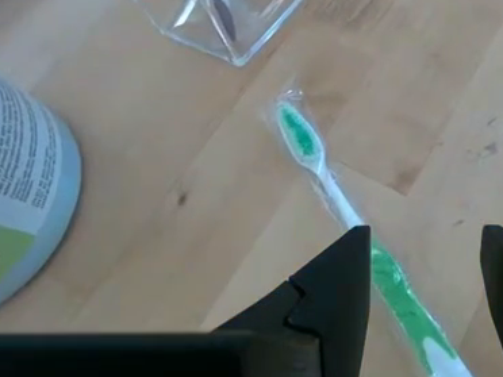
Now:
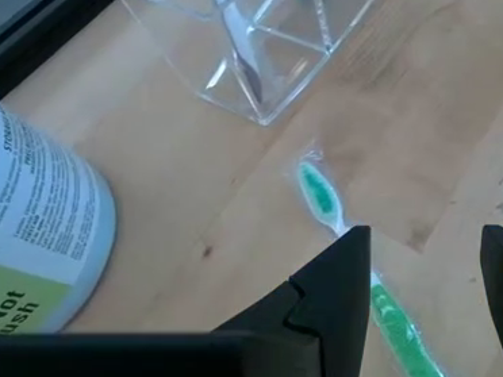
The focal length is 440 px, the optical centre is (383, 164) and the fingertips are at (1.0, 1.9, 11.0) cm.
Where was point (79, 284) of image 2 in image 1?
[43, 234]
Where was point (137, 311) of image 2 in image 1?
[110, 264]
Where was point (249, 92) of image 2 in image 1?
[222, 30]
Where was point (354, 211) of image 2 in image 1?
[337, 153]
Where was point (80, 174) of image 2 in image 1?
[37, 117]
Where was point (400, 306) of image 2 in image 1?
[387, 249]
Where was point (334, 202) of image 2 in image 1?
[316, 144]
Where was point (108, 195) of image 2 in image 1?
[71, 140]
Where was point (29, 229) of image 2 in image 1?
out of view
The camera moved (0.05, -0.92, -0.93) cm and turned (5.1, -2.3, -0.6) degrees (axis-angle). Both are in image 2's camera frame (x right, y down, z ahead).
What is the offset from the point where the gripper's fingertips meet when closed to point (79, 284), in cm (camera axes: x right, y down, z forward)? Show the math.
In image 1: (43, 234)
Lens distortion: small
Corrected for the turn = (43, 234) rotated by (-5.1, 2.3, 0.6) degrees = (64, 269)
Shift in x = 64 - 79 = -15 px
Pixels from centre = 64 - 383 = -319 px
Depth = (focal length * move right - pixels from centre * move ahead) / shift = (440 * 0.05 - (-319) * (-0.93)) / (-15) = (22 - 296.67) / (-15) = -274.67 / (-15) = 18.3 cm
Right of the camera ~ -12.8 cm
Down from the camera ~ 5.1 cm
Offset = (right, down, depth) - fingertips = (-12.8, 5.1, 18.3) - (1.0, 1.9, 11.0) = (-13.8, 3.2, 7.3) cm
Would the fingertips close on that exact spot? no
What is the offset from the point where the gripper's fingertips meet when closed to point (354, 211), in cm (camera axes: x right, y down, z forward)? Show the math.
In image 1: (337, 153)
Lens distortion: small
Corrected for the turn = (337, 153) rotated by (-5.1, 2.3, 0.6) degrees = (355, 192)
Shift in y = 192 - 211 = -19 px
Pixels from centre = 192 - 164 = 28 px
Depth = (focal length * move down - pixels from centre * move ahead) / shift = (440 * (-0.92) - 28 * (-0.93)) / (-19) = (-404.8 - (-26.04)) / (-19) = -378.76 / (-19) = 19.9 cm
Right of the camera = (x - centre x) * depth / focal length = (354 - 383) * 19.9 / 440 = -1.3 cm
Down from the camera = (y - centre y) * depth / focal length = (211 - 164) * 19.9 / 440 = 2.1 cm
Offset = (right, down, depth) - fingertips = (-1.3, 2.1, 19.9) - (1.0, 1.9, 11.0) = (-2.3, 0.2, 8.9) cm
Would the fingertips close on that exact spot? no
